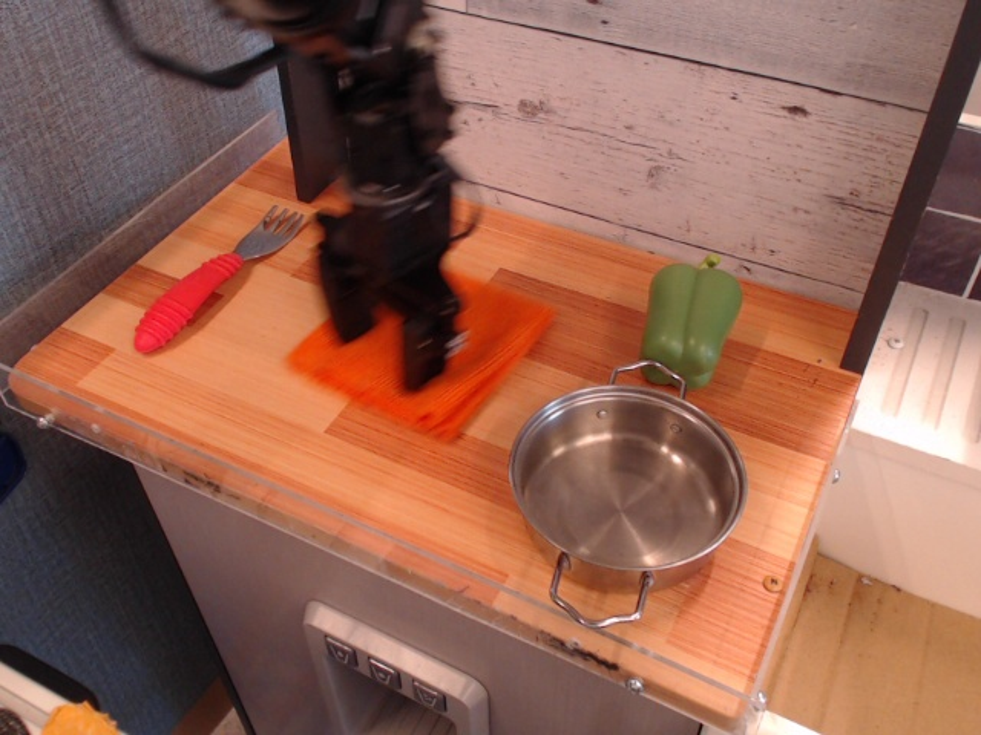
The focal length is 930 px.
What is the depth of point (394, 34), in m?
0.348
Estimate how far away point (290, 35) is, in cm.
30.3
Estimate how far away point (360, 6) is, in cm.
29.9
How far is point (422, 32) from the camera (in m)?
0.370
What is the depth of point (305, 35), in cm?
30.2
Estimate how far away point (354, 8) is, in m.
0.298
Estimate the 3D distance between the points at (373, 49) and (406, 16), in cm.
2.2
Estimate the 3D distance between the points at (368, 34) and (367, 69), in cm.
1.5
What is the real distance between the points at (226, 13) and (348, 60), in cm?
4.7
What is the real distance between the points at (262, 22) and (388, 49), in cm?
5.4
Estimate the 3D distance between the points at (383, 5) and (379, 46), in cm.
1.5
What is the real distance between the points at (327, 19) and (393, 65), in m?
0.059
